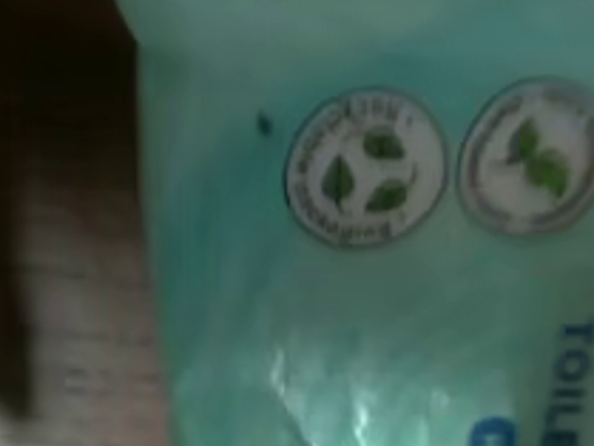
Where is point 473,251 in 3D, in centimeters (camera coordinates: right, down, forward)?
(2.1, 0.3, 11.1)

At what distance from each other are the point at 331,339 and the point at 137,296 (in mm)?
24

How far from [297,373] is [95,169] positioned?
3.5 cm

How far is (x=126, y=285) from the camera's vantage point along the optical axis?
4.04 inches

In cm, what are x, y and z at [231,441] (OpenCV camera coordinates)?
(-0.8, 2.7, 11.1)

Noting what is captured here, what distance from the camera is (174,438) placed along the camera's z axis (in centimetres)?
11.2

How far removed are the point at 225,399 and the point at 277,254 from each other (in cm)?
1.9

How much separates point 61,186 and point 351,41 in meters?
0.03

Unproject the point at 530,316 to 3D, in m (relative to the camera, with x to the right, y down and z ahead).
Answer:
(0.029, 0.012, 0.117)

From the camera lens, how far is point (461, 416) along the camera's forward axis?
0.384 ft

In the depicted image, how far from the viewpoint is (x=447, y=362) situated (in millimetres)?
115

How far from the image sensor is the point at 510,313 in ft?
0.38

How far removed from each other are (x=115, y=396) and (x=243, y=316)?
0.02 meters

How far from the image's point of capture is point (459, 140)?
0.11 metres

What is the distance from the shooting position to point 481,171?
0.11 metres

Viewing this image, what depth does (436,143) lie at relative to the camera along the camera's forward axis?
0.11 m

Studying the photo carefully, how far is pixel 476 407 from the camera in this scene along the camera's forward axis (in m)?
0.12

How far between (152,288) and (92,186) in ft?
0.05

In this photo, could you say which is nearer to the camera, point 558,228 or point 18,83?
point 18,83
